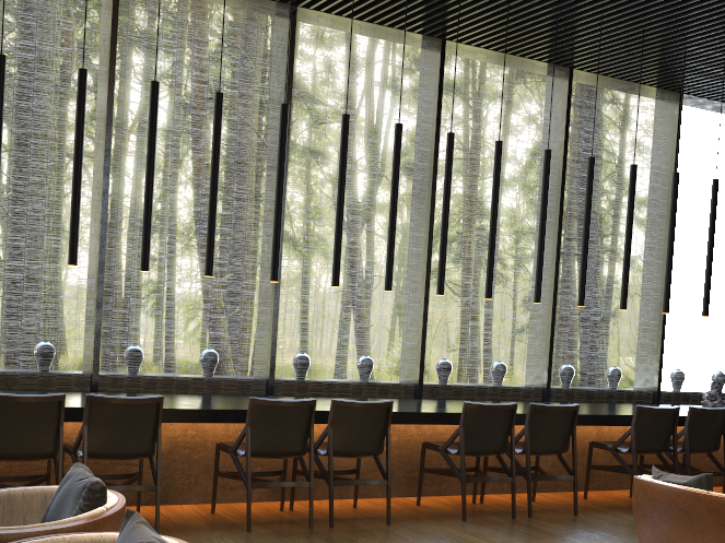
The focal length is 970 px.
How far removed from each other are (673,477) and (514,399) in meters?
4.44

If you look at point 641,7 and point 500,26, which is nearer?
point 641,7

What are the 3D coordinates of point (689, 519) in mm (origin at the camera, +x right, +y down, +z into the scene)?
(1648, 1252, 4850)

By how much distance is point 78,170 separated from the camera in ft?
20.5

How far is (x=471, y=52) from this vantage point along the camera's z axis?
30.8ft

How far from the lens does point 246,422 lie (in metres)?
5.95

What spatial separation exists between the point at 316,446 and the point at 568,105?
496 centimetres

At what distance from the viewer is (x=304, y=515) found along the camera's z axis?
21.1ft

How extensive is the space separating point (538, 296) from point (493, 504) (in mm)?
1777

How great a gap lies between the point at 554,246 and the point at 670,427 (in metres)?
2.53

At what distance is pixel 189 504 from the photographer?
653 centimetres

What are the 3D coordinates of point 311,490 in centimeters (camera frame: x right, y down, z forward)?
(-33, 139, 607)

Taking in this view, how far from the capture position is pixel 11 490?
3813 millimetres

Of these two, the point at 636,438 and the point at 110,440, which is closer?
the point at 110,440

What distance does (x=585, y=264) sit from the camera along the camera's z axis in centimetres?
829

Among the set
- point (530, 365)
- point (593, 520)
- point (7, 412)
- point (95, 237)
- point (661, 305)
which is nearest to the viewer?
point (7, 412)

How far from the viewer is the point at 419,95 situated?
8972 millimetres

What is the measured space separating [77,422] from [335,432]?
5.37 ft

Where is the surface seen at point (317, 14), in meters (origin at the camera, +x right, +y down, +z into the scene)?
(-0.39, -2.18, 8.48)

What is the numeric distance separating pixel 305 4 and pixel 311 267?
1464cm

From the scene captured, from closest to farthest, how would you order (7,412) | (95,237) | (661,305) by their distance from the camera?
1. (7,412)
2. (95,237)
3. (661,305)

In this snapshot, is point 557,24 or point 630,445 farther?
point 557,24

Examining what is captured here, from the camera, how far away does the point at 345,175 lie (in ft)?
23.5
